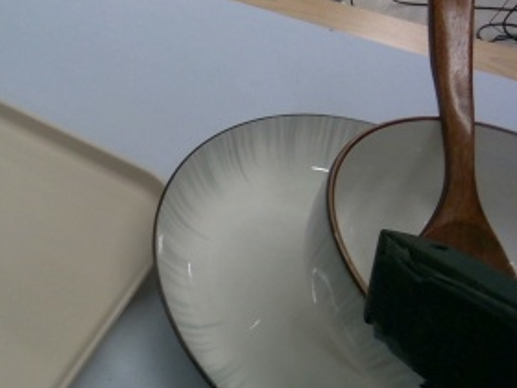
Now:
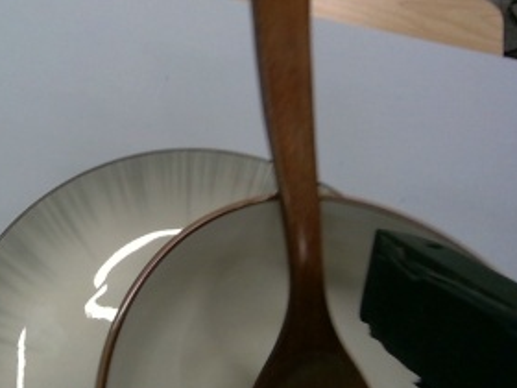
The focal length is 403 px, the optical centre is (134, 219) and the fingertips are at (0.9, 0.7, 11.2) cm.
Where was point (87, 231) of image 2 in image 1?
[249, 167]
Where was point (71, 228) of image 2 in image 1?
[237, 162]
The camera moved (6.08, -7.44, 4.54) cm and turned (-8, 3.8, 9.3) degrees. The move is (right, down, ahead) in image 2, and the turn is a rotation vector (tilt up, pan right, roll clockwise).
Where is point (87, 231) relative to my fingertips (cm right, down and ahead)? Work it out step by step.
Match in image 1: (249, 167)
Lens distortion: small
Corrected for the turn = (249, 167) rotated by (8, -3.8, -9.3) degrees = (209, 94)
Parallax in y = 94 - 231 = -137 px
Pixels from centre = 94 - 219 = -125 px
Depth = (focal length × move down - pixels from centre × move ahead) / parallax = (403 × (-7.44) - (-125) × 4.54) / (-137) = (-2998.32 - (-567.5)) / (-137) = -2430.82 / (-137) = 17.7 cm
Right of the camera = (x - centre x) × depth / focal length = (87 - 134) × 17.7 / 403 = -2.1 cm
Down from the camera = (y - centre y) × depth / focal length = (231 - 219) × 17.7 / 403 = 0.5 cm
From the fingertips = (right, down, depth) - fingertips = (-2.1, 0.5, 17.7) - (0.9, 0.7, 11.2) = (-3.0, -0.2, 6.5) cm
Is that point where the fingertips would close? no
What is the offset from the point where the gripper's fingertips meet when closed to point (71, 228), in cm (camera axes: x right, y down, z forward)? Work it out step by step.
Match in image 1: (237, 162)
Lens distortion: small
Corrected for the turn = (237, 162) rotated by (8, -3.8, -9.3) degrees = (197, 90)
Parallax in y = 90 - 228 = -138 px
Pixels from centre = 90 - 219 = -129 px
Depth = (focal length × move down - pixels from centre × move ahead) / parallax = (403 × (-7.44) - (-129) × 4.54) / (-138) = (-2998.32 - (-585.66)) / (-138) = -2412.66 / (-138) = 17.5 cm
Right of the camera = (x - centre x) × depth / focal length = (71 - 134) × 17.5 / 403 = -2.7 cm
Down from the camera = (y - centre y) × depth / focal length = (228 - 219) × 17.5 / 403 = 0.4 cm
From the fingertips = (right, down, depth) - fingertips = (-2.7, 0.4, 17.5) - (0.9, 0.7, 11.2) = (-3.6, -0.3, 6.3) cm
Is that point where the fingertips would close? no
